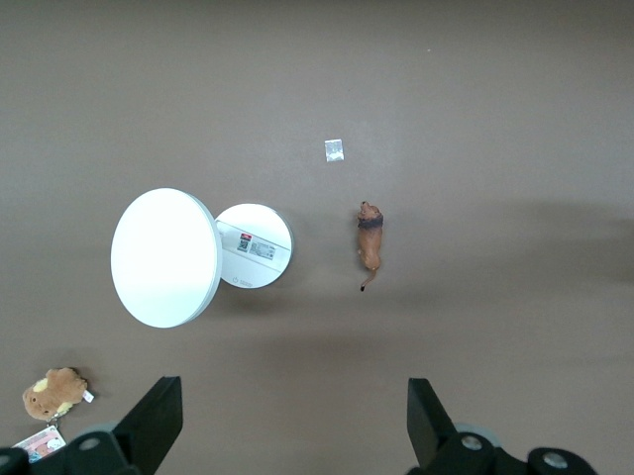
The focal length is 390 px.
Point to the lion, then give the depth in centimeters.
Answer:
[370,246], 50.5 centimeters

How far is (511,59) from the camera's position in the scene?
53.4cm

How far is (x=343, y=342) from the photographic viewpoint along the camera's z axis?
0.566 meters

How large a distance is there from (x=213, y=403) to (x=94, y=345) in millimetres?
197

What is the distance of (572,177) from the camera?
21.48 inches

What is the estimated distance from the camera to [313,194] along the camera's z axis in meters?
0.550

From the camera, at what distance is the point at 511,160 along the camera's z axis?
0.545 metres

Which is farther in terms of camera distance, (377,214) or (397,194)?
(397,194)

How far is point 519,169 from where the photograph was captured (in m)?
0.545

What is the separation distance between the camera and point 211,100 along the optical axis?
1.775ft

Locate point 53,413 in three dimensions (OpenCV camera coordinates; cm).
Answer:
(-37.9, 24.5, 54.3)

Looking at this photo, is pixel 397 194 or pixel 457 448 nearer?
pixel 457 448

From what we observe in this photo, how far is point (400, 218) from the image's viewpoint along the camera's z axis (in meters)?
0.552

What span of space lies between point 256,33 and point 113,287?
0.420 m

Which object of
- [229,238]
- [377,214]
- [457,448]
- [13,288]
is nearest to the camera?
[457,448]

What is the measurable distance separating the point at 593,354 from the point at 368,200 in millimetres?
407

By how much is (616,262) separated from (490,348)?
0.221 meters

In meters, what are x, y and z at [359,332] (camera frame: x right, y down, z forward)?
(0.057, 0.134, 0.565)
